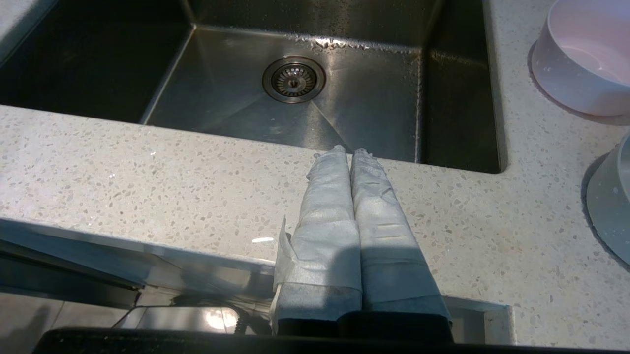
Q1. What depth does the camera see pixel (63, 219) at in cm?
A1. 23

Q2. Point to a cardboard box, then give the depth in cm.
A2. not in this picture

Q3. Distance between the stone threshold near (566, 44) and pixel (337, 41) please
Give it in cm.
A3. not in this picture

Q4. Distance of the sink near (345, 73) from the lens in cm?
A4. 61

